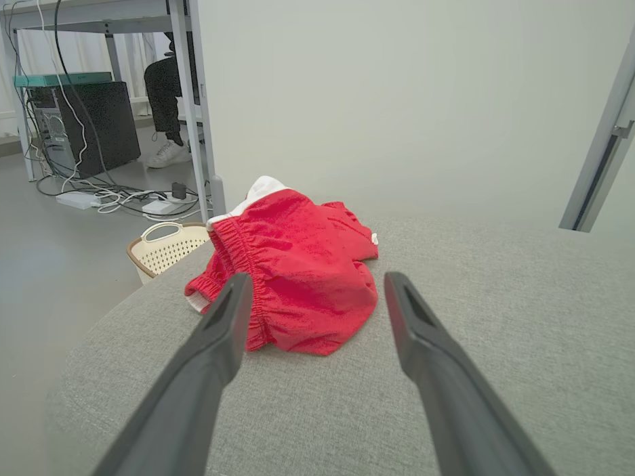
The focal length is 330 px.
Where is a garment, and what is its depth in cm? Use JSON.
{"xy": [299, 271], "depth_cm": 24.1}
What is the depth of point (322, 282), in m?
0.25
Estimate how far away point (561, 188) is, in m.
0.76
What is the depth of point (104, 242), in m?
1.33
